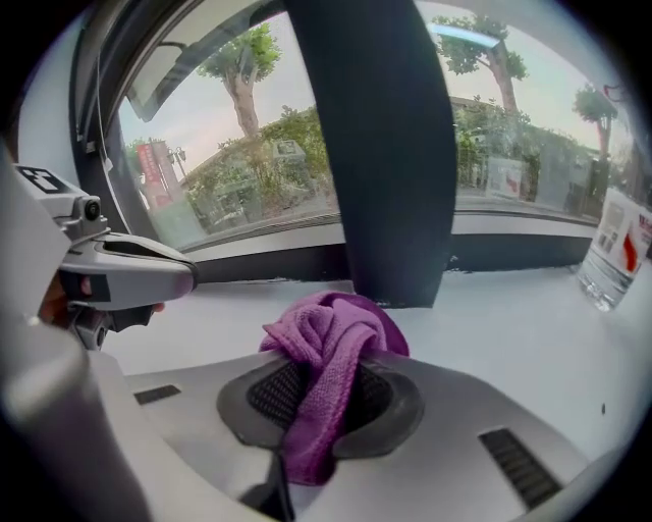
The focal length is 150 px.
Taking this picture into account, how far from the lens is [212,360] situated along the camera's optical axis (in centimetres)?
12.8

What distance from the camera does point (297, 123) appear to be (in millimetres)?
165

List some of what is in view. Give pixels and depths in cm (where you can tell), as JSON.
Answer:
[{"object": "purple cloth", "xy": [336, 321], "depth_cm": 9.4}, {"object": "clear bottle", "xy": [614, 255]}]

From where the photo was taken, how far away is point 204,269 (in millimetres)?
239

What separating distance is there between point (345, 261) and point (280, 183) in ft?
0.548

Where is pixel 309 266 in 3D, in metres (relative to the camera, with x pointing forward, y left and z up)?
(0.185, 0.021, -0.002)

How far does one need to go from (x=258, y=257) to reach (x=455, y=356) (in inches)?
9.10

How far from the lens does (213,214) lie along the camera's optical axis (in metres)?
0.288

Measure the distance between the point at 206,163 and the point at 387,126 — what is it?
0.337m

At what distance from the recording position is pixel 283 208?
0.807ft

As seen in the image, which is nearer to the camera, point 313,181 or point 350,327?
point 350,327

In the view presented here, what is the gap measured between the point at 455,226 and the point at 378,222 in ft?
0.370

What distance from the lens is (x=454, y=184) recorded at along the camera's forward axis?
0.067 metres

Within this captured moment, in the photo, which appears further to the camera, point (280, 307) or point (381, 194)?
point (280, 307)

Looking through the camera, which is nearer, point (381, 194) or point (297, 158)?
point (381, 194)

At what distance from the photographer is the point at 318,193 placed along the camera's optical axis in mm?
219

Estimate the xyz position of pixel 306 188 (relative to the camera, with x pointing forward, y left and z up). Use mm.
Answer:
(219, 31, 117)

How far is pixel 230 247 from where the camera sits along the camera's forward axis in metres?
0.244
